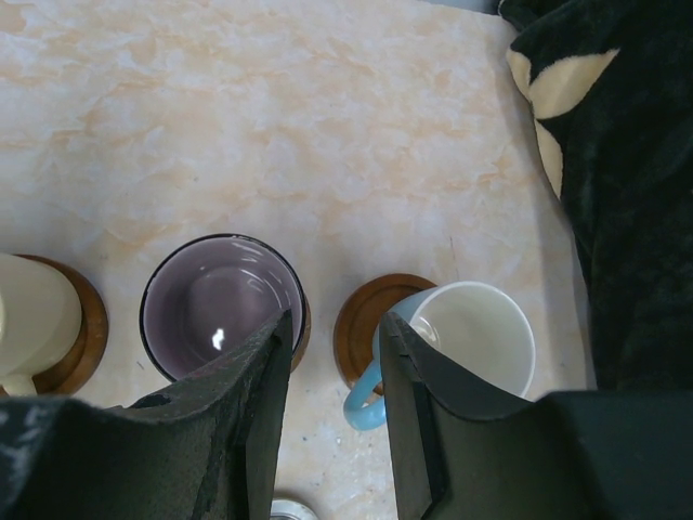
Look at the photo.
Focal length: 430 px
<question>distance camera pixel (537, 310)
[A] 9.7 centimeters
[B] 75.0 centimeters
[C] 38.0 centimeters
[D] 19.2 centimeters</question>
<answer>C</answer>
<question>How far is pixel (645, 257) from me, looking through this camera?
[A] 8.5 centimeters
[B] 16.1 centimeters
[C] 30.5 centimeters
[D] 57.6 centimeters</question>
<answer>C</answer>
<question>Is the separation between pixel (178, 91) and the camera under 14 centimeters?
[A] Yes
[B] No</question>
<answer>B</answer>
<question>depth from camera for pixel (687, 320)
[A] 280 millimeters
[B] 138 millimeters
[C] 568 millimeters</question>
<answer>A</answer>
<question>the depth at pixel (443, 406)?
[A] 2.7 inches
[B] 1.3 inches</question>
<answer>A</answer>
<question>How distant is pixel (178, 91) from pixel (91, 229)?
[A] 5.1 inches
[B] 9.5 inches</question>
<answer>A</answer>
